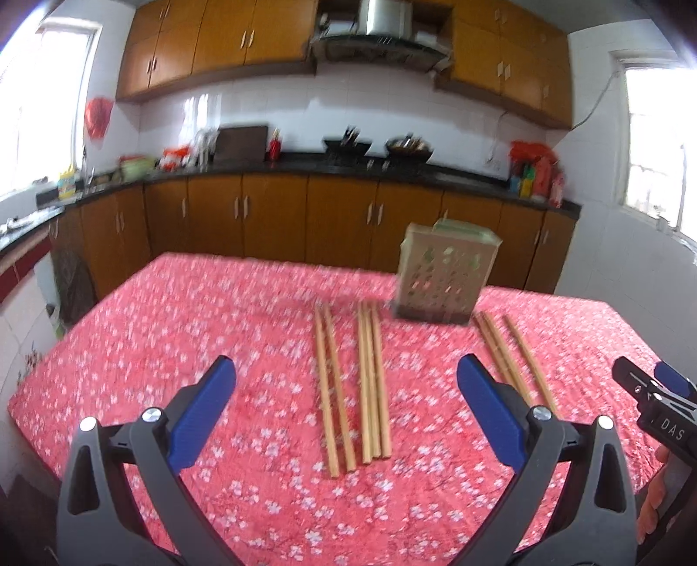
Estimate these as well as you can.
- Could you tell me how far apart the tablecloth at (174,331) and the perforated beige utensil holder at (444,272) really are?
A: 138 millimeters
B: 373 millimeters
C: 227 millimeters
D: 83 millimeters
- B: 373 millimeters
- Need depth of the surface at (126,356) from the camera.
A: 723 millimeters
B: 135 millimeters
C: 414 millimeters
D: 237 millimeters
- D: 237 millimeters
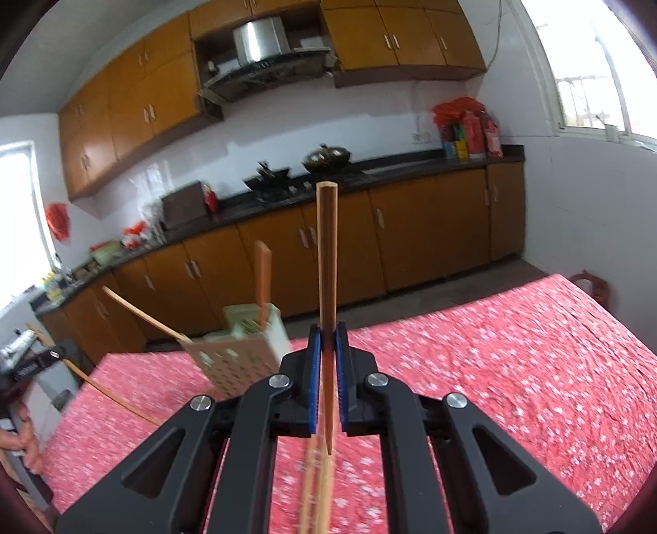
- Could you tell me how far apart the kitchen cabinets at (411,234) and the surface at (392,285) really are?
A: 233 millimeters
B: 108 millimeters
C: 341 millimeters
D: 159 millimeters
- C: 341 millimeters
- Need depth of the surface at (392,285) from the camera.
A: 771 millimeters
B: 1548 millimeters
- B: 1548 millimeters
